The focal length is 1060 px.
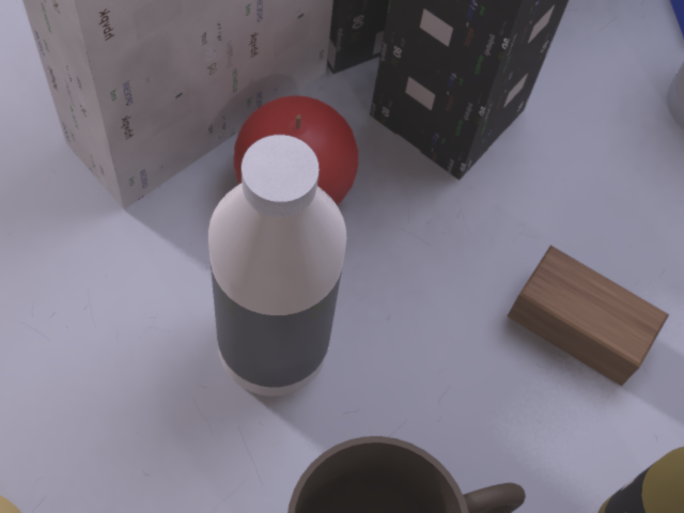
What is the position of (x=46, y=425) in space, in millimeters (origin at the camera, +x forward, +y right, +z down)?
(552, -155, 89)

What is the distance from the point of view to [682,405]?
583mm

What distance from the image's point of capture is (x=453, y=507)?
18.89 inches

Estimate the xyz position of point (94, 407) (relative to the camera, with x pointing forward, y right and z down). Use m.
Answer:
(0.558, -0.131, 0.080)

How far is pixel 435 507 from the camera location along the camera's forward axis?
1.680 feet

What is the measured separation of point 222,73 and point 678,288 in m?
0.286

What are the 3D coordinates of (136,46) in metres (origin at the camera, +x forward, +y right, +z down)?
(0.498, -0.097, -0.099)

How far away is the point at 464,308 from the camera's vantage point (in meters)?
0.599

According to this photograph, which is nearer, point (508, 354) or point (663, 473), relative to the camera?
point (663, 473)

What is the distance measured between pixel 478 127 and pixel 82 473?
0.280 meters

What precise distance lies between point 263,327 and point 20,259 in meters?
0.186

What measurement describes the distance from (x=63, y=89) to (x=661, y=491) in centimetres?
35.3

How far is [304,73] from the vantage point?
25.21 inches

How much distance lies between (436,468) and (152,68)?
0.237m

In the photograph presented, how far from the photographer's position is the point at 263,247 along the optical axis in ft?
1.418

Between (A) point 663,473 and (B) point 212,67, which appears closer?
(A) point 663,473

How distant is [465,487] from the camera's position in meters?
0.554

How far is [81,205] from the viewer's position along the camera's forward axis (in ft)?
1.999

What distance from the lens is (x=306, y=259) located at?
0.440 m

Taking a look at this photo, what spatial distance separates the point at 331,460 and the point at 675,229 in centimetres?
27.2
